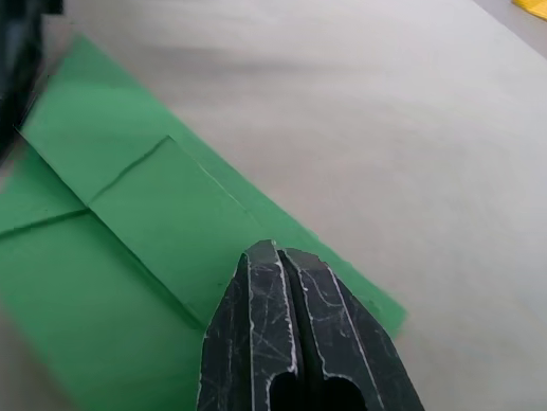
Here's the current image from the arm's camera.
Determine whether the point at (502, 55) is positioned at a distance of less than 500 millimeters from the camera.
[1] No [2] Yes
2

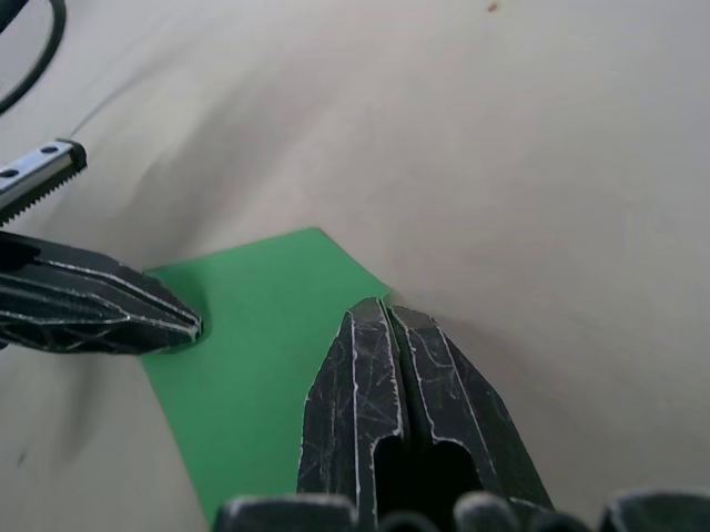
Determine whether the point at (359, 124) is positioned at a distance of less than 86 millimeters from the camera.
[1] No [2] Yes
1

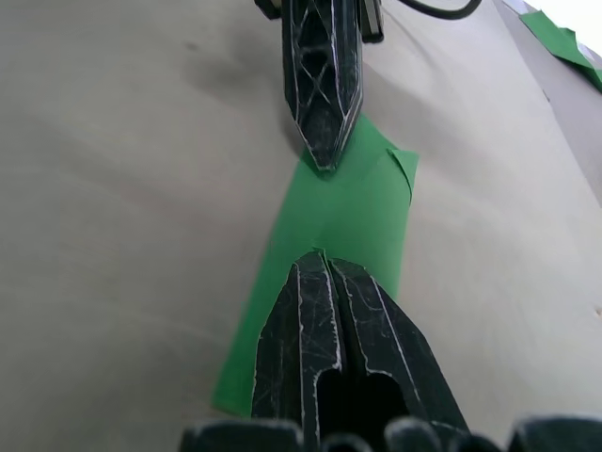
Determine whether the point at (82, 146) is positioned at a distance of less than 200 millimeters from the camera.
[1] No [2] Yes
2

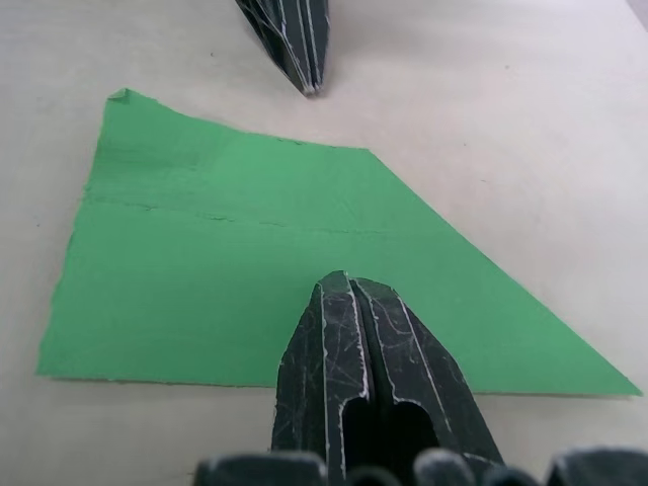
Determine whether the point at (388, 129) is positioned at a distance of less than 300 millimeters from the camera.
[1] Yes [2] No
1

